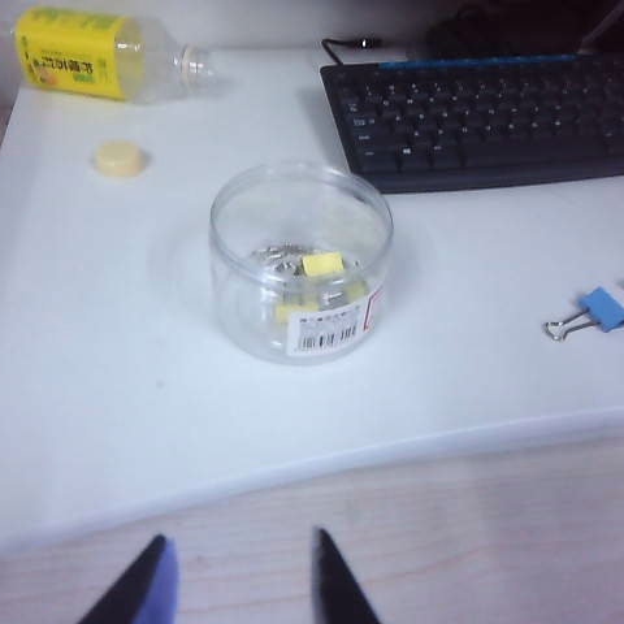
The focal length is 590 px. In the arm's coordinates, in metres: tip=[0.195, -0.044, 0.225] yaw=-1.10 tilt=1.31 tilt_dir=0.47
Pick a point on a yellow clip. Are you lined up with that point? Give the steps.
Yellow clip: pixel (312, 263)
Spot straight below the gripper: below the picture
Gap right in the picture ≈ 0.017 m
Gap up in the picture ≈ 0.241 m
Picture right, in the arm's axes = (cos(yaw), sin(yaw)) = (cos(-1.10), sin(-1.10)) = (0.454, -0.891)
Picture up, in the arm's axes = (-sin(yaw), cos(yaw)) = (0.891, 0.454)
Move = gap right × picture right + gap up × picture up = 0.017 × (0.454, -0.891) + 0.241 × (0.891, 0.454) = (0.222, 0.094) m
New position = tip + move = (0.195, -0.044) + (0.222, 0.094) = (0.417, 0.050) m
Distance to move = √(0.222² + 0.094²) = 0.241 m
Lined up (within 0.02 m)? 0.241 ≥ 0.02, so no
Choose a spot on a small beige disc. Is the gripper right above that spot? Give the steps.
Small beige disc: pixel (118, 159)
Spot straight below the gripper: below the picture
Gap right in the picture ≈ -0.123 m
Gap up in the picture ≈ 0.341 m
Picture right, in the arm's axes = (cos(yaw), sin(yaw)) = (cos(-1.10), sin(-1.10)) = (0.454, -0.891)
Picture up, in the arm's axes = (-sin(yaw), cos(yaw)) = (0.891, 0.454)
Move = gap right × picture right + gap up × picture up = -0.123 × (0.454, -0.891) + 0.341 × (0.891, 0.454) = (0.248, 0.264) m
New position = tip + move = (0.195, -0.044) + (0.248, 0.264) = (0.443, 0.220) m
Distance to move = √(0.248² + 0.264²) = 0.362 m
Lined up (within 0.02 m)? 0.362 ≥ 0.02, so no
